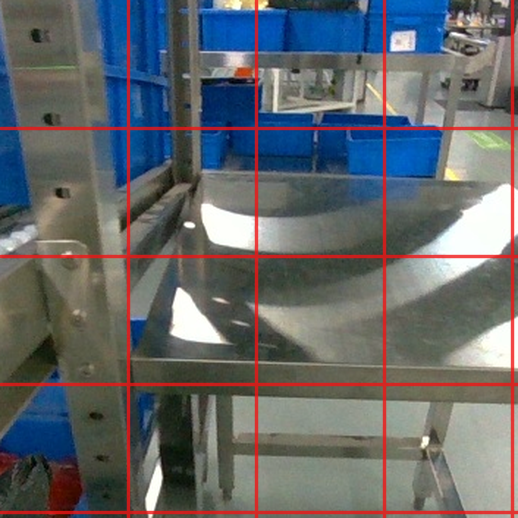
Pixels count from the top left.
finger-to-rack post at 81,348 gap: 39.3 cm.
